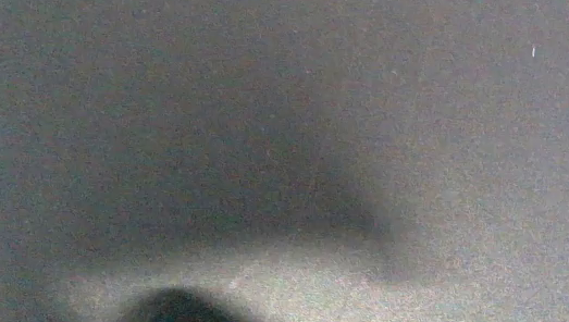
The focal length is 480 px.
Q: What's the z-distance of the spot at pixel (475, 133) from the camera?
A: 0.129 meters
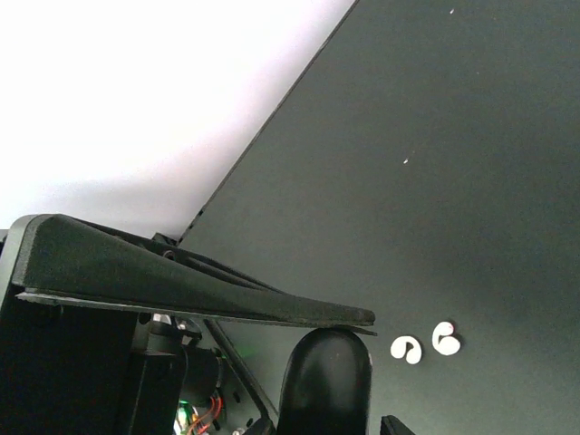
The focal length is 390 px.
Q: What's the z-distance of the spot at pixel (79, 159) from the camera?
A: 0.593 meters
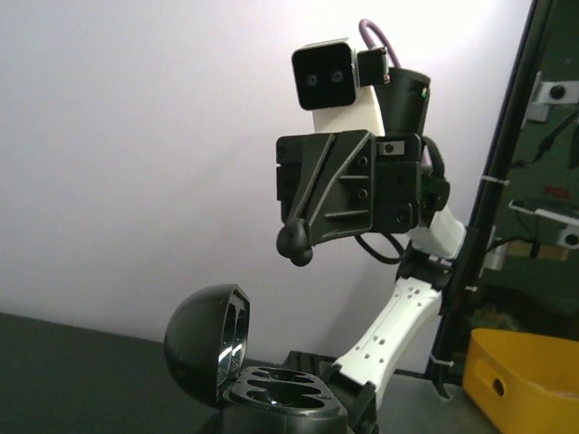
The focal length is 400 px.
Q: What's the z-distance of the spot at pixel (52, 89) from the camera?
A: 0.705 meters
